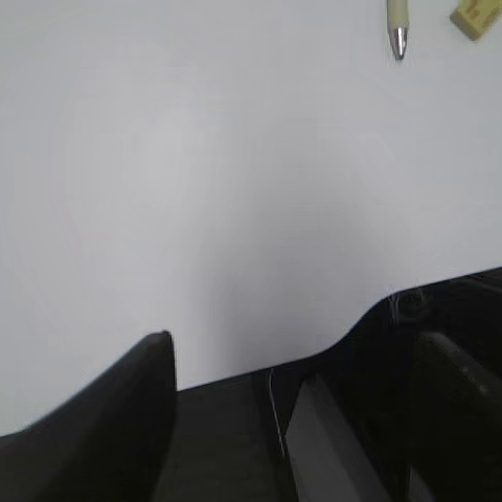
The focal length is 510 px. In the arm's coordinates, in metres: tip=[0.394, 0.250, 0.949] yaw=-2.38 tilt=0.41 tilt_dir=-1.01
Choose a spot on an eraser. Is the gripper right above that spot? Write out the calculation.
Eraser: at (474, 16)
Where the gripper would land: (261, 297)
Error right in the image ≈ 0.119 m
Error up in the image ≈ 0.161 m
Image right, in the arm's axes = (cos(yaw), sin(yaw)) = (cos(-2.38), sin(-2.38)) = (-0.724, -0.690)
Image up, in the arm's axes = (-sin(yaw), cos(yaw)) = (0.690, -0.724)
Move = error right × image right + error up × image up = 0.119 × (-0.724, -0.690) + 0.161 × (0.690, -0.724) = (0.025, -0.199) m
New position = tip + move = (0.394, 0.250) + (0.025, -0.199) = (0.419, 0.051) m
Length of the move = √(0.025² + (-0.199)²) = 0.201 m
Lined up (within 0.02 m)? 0.201 ≥ 0.02, so no
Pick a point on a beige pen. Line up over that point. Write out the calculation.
Beige pen: at (397, 26)
Where the gripper would land: (261, 297)
Error right in the image ≈ 0.076 m
Error up in the image ≈ 0.155 m
Image right, in the arm's axes = (cos(yaw), sin(yaw)) = (cos(-2.38), sin(-2.38)) = (-0.724, -0.690)
Image up, in the arm's axes = (-sin(yaw), cos(yaw)) = (0.690, -0.724)
Move = error right × image right + error up × image up = 0.076 × (-0.724, -0.690) + 0.155 × (0.690, -0.724) = (0.052, -0.165) m
New position = tip + move = (0.394, 0.250) + (0.052, -0.165) = (0.446, 0.085) m
Length of the move = √(0.052² + (-0.165)²) = 0.173 m
Lined up to begin with (within 0.02 m)? 0.173 ≥ 0.02, so no
